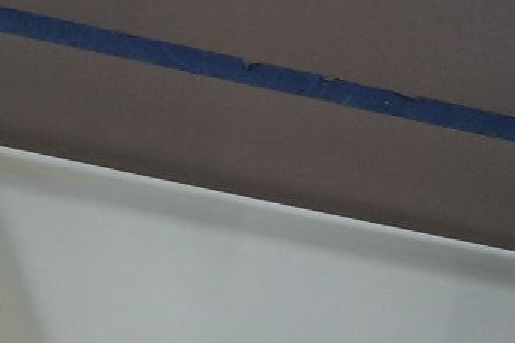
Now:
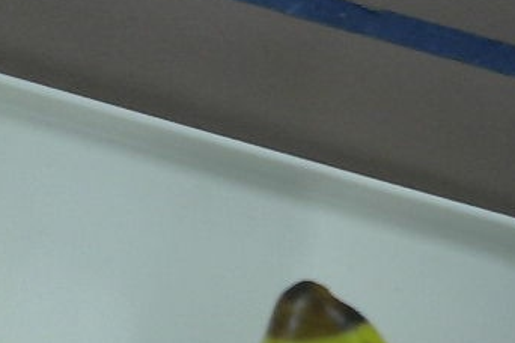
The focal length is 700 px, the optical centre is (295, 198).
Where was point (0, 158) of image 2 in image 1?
[107, 240]
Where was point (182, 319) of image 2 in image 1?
out of view
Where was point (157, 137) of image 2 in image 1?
[245, 213]
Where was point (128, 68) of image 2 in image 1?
[211, 156]
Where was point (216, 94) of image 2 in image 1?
[287, 173]
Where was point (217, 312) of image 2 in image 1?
out of view
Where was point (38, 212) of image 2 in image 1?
[144, 284]
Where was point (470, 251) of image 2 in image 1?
[505, 287]
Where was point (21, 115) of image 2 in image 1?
[124, 202]
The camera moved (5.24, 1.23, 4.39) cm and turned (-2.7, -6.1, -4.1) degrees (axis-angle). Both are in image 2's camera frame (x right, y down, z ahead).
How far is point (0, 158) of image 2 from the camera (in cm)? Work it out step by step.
Match in image 1: (107, 240)
Lens distortion: small
With the camera's turn undone = (107, 240) rotated by (2.7, 6.1, 4.1) degrees = (184, 196)
Disparity in x = 184 - 0 = 184 px
Pixels from centre = 184 - 295 = -111 px
Depth = (focal length · move right - pixels from centre · move ahead) / disparity = (700 · 5.24 - (-111) · 4.39) / 184 = (3668 - (-487.29)) / 184 = 4155.29 / 184 = 22.6 cm
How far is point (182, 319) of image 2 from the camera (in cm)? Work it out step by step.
Match in image 1: out of view, so can't triangulate
Estimated depth ≈ 22.3 cm
